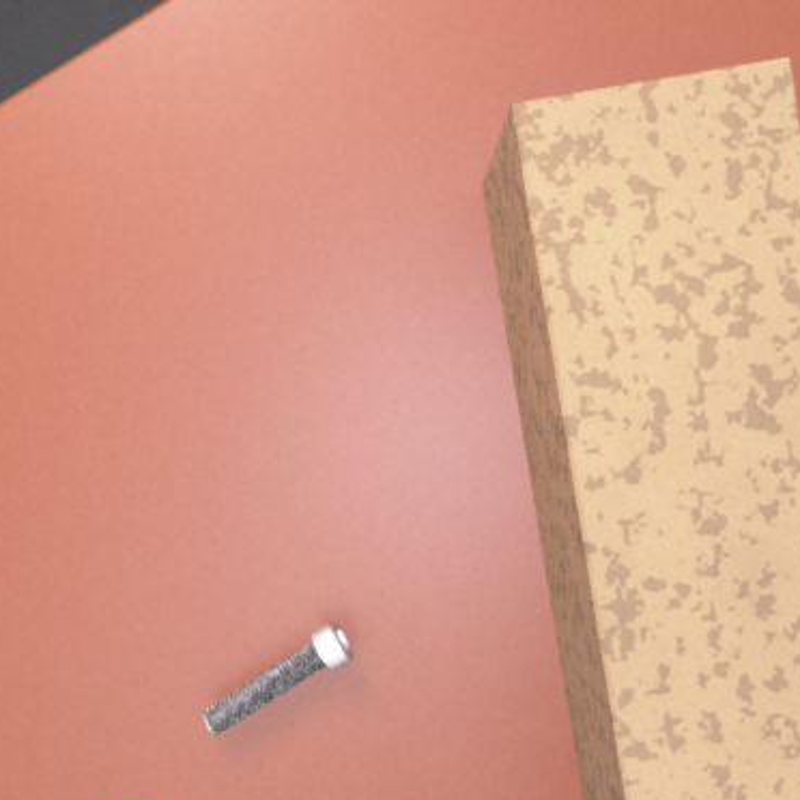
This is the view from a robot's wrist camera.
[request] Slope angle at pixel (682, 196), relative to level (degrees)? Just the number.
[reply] 0
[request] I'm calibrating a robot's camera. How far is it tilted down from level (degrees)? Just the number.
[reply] 90
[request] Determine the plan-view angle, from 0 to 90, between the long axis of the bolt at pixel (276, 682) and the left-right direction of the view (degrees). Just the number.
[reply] 32
